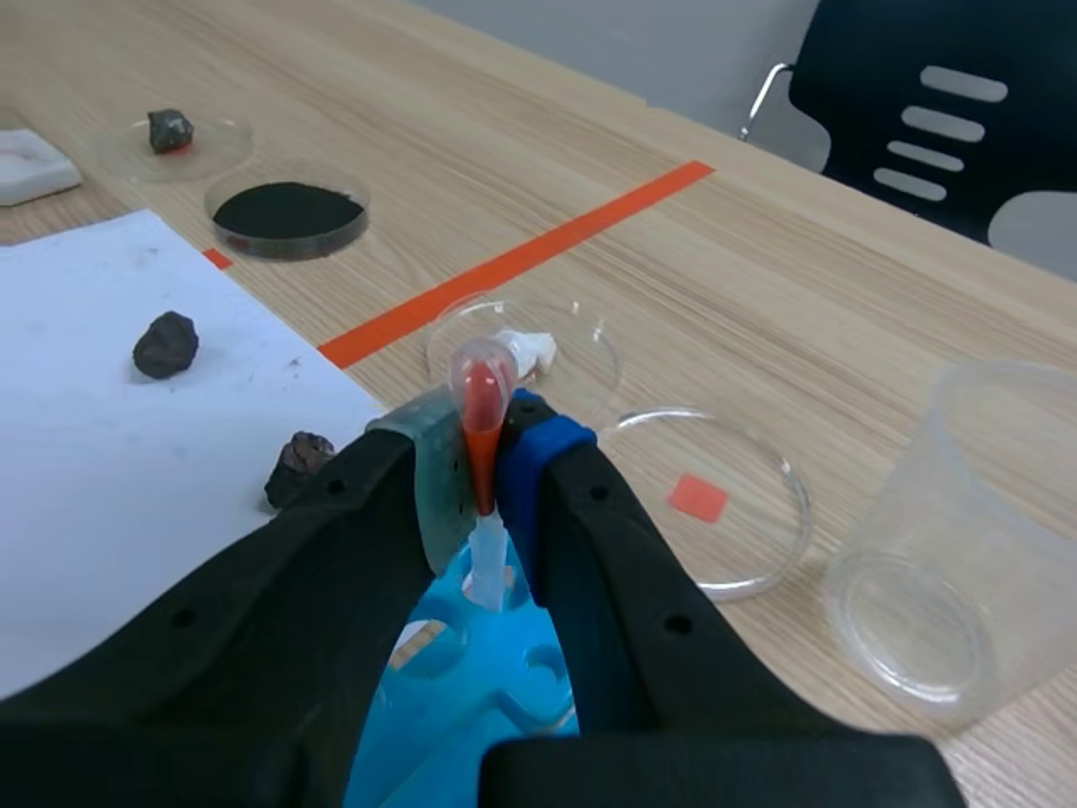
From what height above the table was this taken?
It's 8.3 inches up.
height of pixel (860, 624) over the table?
Its height is 0.7 inches.
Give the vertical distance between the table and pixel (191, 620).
It's 5.9 inches up.
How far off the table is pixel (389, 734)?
It's 2.8 inches up.
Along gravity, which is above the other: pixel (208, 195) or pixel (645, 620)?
Pixel (645, 620) is higher.
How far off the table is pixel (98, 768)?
It's 6.3 inches up.
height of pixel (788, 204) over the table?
Its height is 0.0 inches.
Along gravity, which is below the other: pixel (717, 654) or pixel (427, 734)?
It's pixel (427, 734).
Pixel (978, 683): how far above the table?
It's 1.2 inches up.
